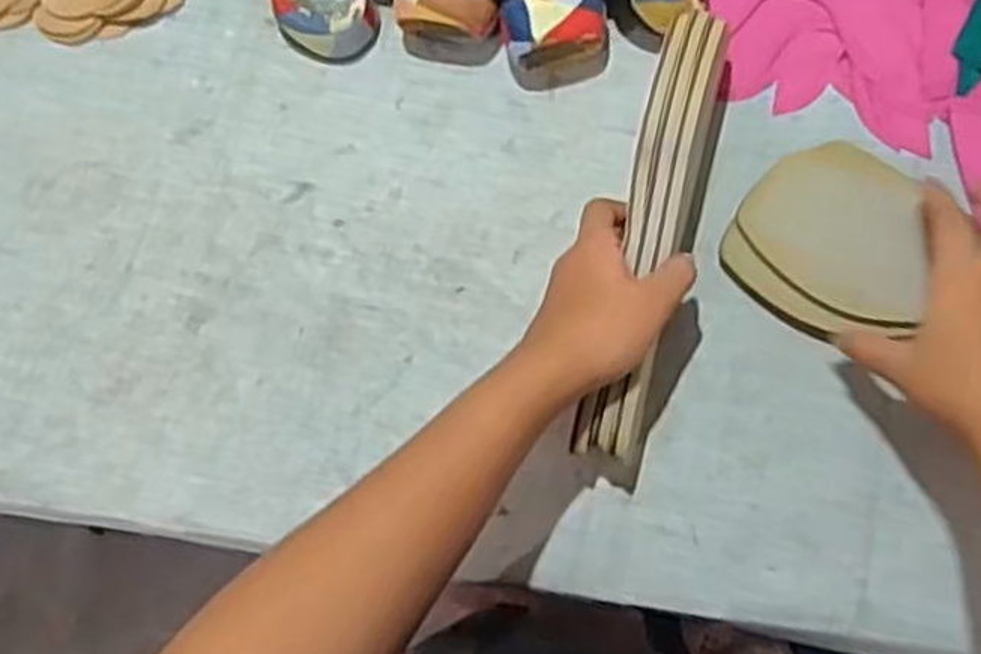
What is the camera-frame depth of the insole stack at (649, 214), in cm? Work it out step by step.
Edge pixels: (707, 7), (606, 475)
Actual size across the view ≈ 25.9 cm
Apparent size = √((707 − 606)² + (475 − 7)²) = 479 px
Focal length ≈ 1030 px
Distance = focal length × actual size / apparent size = 1030 × 25.9 / 479 = 55.7 cm
